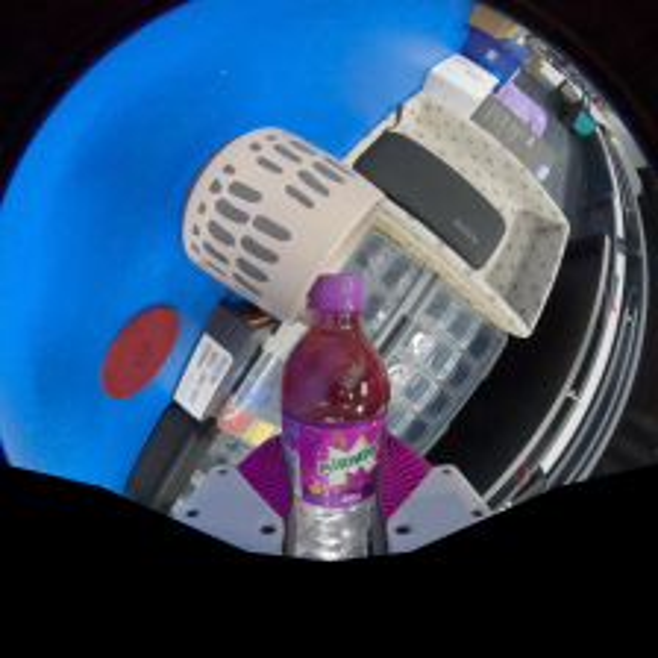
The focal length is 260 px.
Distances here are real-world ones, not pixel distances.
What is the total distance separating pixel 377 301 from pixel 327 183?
28.9cm

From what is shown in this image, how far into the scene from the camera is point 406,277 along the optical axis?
1.224 ft

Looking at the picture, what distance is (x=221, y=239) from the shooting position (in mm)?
107

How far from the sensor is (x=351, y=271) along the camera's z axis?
14.90 inches

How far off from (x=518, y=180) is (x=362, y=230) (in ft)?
1.220

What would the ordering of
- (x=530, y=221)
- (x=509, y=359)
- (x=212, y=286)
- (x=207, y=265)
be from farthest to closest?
(x=509, y=359), (x=530, y=221), (x=212, y=286), (x=207, y=265)

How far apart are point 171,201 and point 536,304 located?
433 millimetres

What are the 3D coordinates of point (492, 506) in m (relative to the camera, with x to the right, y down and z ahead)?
(0.370, 0.407, 0.377)

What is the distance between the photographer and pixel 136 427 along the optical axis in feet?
0.669

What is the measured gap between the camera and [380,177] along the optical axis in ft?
0.914

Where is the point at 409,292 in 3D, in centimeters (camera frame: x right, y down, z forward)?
(12.0, -5.4, 37.3)

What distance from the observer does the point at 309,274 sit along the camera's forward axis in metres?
0.104

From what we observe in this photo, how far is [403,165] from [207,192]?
0.276 m

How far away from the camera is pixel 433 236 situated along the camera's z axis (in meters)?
0.273

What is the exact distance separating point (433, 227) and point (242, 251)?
0.834 feet

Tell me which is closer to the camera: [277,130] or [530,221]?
[277,130]

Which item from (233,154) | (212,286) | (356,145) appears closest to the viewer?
(233,154)

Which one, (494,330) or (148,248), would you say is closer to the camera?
(148,248)

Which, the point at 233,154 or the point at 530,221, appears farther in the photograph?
the point at 530,221

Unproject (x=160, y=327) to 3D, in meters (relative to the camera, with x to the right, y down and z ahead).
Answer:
(-0.130, 0.000, 0.166)

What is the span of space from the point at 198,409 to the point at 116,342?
168 millimetres

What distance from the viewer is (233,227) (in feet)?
0.335

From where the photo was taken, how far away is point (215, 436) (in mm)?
324
